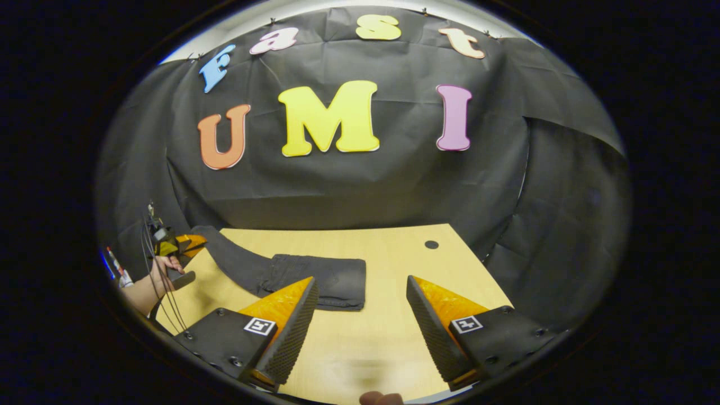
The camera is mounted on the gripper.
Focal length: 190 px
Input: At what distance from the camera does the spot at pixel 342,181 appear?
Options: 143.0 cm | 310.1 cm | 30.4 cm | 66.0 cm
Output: 66.0 cm
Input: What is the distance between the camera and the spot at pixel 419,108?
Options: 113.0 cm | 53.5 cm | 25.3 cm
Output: 53.5 cm
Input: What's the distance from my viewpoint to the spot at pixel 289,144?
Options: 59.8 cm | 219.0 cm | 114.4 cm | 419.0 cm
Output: 59.8 cm
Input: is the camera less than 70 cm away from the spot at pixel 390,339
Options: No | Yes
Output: Yes
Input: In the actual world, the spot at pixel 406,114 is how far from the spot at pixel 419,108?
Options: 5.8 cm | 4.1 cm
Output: 5.8 cm
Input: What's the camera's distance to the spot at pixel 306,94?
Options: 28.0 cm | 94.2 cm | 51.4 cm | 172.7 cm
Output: 51.4 cm
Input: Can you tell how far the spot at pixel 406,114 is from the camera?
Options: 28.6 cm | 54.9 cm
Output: 54.9 cm
